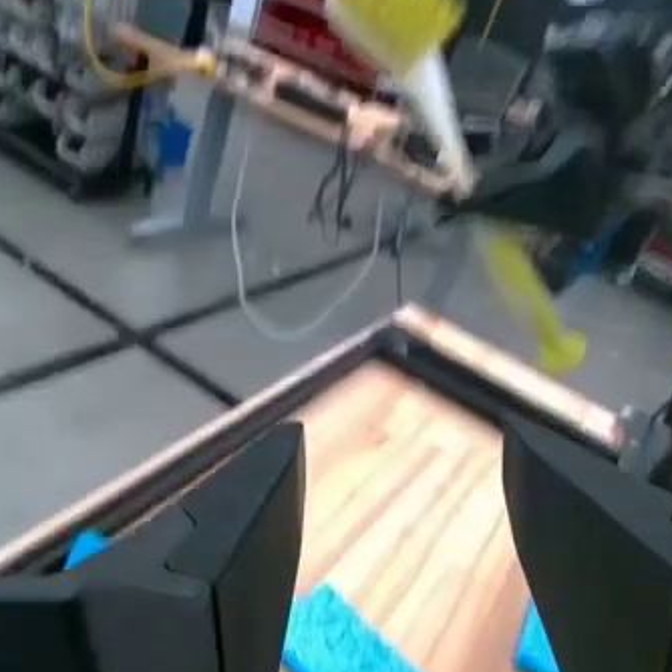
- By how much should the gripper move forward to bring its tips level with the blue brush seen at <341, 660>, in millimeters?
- 226 mm more.
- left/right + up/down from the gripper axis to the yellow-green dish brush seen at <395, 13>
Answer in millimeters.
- The gripper should go 10 mm to the right and 95 mm up.
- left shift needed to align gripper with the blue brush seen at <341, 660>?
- Yep.
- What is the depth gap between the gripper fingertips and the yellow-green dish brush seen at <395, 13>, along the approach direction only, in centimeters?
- Still 22.6 cm.
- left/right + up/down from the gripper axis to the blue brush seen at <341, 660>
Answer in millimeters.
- In gripper coordinates, pointing the fingers straight at the blue brush seen at <341, 660> calls for a shift of 16 mm to the left and 280 mm down.
